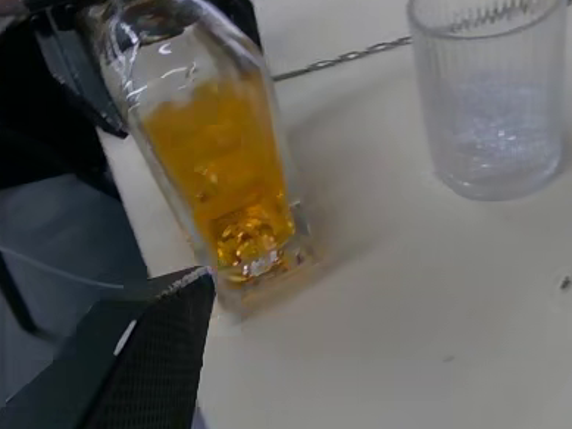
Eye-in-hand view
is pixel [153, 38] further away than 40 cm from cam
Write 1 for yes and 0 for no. 0
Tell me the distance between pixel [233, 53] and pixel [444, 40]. roughly 9 cm
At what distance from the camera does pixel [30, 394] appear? roughly 6 cm
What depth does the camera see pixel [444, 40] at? roughly 23 cm
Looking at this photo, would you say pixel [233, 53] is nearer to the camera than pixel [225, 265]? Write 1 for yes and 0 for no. 1
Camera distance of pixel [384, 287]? roughly 27 cm
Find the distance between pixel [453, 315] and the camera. roughly 24 cm
